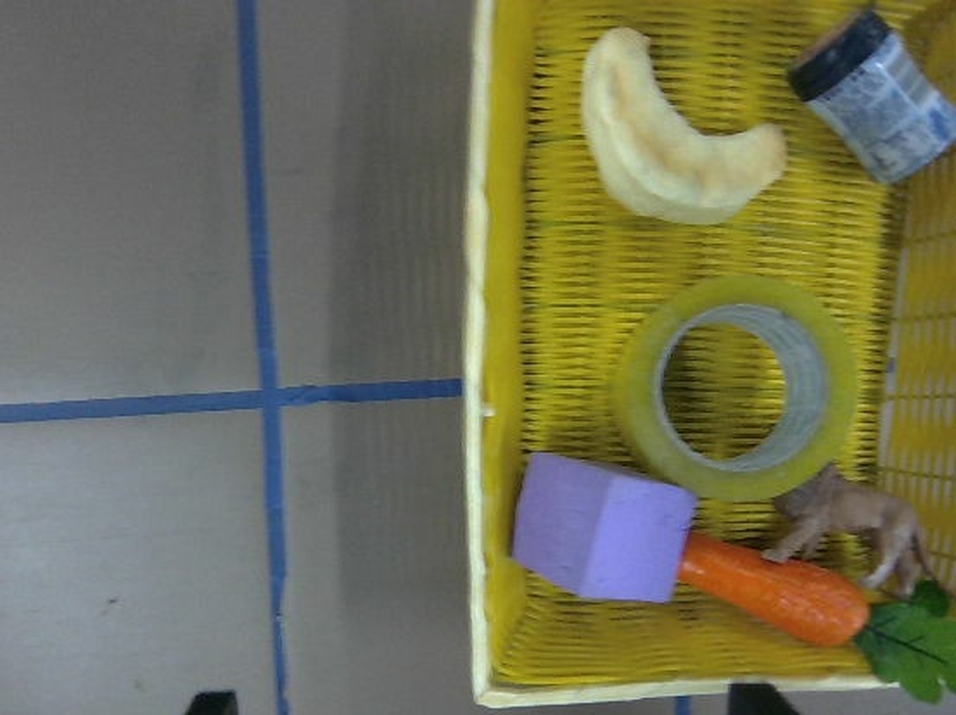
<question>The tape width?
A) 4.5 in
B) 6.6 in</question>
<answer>A</answer>
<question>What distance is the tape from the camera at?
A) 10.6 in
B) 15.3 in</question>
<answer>B</answer>
